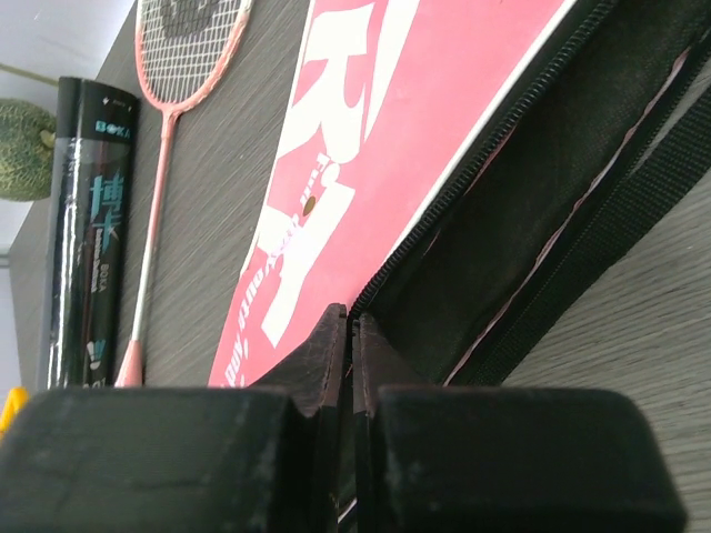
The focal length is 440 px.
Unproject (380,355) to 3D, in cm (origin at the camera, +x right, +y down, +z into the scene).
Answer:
(0.5, 2.1, 10.0)

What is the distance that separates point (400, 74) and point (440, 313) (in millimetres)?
103

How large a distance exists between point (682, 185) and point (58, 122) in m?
0.493

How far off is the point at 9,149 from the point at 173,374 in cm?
32.7

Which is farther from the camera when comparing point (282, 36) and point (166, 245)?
point (166, 245)

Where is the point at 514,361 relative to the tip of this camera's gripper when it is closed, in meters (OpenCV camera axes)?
(0.073, 0.024, 0.043)

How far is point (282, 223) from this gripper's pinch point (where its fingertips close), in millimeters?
118

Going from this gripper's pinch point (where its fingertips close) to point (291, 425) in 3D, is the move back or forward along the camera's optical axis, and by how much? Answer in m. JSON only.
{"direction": "back", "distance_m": 0.108}

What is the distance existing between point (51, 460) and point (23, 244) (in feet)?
2.876

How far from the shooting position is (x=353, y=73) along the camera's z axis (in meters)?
0.214

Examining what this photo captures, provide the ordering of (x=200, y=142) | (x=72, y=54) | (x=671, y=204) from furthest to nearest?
1. (x=72, y=54)
2. (x=200, y=142)
3. (x=671, y=204)

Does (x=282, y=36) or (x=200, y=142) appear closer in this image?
(x=282, y=36)

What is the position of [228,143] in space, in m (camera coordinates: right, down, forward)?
(-0.101, -0.096, 0.341)

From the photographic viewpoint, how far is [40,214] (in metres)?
0.666

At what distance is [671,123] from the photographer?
0.509 feet

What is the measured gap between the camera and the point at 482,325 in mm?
191

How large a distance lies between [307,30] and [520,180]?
17.1 centimetres

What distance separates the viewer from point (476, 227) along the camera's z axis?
181 mm

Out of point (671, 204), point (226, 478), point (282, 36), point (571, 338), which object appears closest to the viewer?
point (226, 478)

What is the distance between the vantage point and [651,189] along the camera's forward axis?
0.160 m

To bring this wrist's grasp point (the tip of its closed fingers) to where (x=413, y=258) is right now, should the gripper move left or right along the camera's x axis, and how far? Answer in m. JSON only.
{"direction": "right", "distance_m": 0.021}

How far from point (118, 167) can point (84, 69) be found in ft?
0.638

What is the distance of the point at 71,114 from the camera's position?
406 mm

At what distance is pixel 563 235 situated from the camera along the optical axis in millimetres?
175

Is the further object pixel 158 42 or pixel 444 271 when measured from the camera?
pixel 158 42

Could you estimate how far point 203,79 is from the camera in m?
0.362

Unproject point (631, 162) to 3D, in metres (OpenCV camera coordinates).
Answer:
(0.103, -0.039, 0.162)
